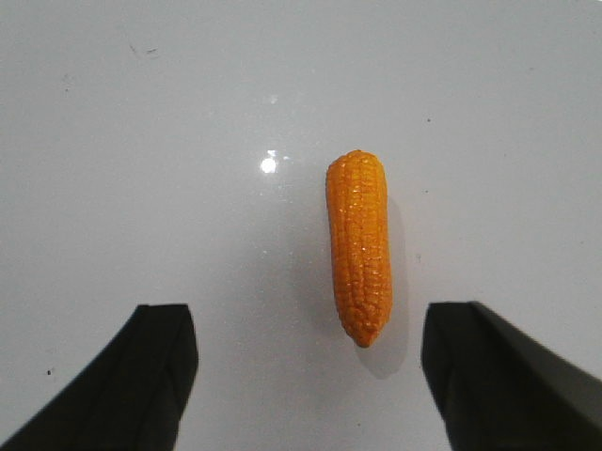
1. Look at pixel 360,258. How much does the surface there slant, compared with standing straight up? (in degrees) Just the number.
85
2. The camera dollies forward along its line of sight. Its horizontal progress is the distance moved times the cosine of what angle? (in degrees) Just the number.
66
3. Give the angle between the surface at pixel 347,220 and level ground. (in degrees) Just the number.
20
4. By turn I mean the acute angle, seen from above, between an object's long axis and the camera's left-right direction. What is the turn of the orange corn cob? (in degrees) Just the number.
88
